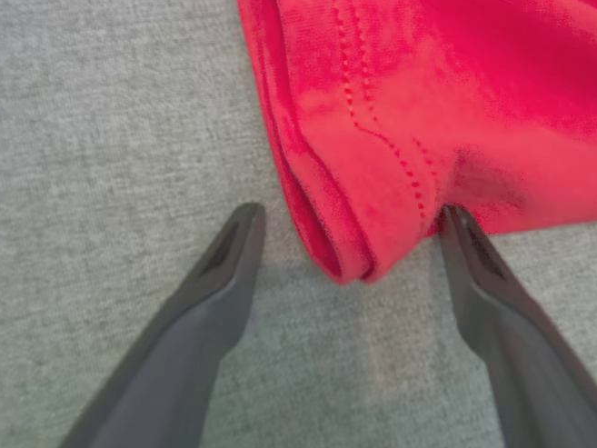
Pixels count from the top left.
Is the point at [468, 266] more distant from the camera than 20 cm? Nope
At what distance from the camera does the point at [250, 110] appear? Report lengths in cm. Around 9.9 cm.
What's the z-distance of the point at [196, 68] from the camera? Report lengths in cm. Roughly 9.8 cm from the viewpoint.
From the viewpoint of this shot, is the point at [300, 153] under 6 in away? Yep
